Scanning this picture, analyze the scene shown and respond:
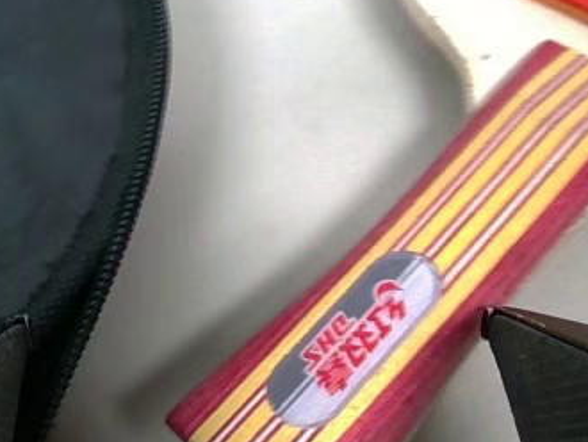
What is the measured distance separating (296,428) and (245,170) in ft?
0.21

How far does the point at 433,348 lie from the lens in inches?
4.41

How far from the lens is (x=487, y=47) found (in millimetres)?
154

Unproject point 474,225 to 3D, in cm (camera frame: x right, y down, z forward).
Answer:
(2.9, 0.1, 12.2)

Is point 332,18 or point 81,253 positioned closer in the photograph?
point 81,253

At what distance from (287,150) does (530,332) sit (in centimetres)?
7.2

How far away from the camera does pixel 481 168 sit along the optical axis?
0.420ft

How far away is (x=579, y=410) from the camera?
0.282 ft

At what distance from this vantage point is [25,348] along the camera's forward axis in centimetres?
9.4

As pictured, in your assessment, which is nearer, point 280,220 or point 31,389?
point 31,389

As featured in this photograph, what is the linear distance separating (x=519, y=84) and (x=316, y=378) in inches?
2.67

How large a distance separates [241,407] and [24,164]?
73mm

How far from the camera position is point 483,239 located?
0.397 feet

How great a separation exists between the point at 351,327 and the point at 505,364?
0.02 metres

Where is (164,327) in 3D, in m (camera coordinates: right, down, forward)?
(-0.026, 0.021, 0.137)

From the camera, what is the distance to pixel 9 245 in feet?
0.44

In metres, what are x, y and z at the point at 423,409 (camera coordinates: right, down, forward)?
(0.019, 0.029, 0.110)

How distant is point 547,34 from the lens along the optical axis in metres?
0.16

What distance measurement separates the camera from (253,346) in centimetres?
11.2

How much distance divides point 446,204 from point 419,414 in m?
0.04
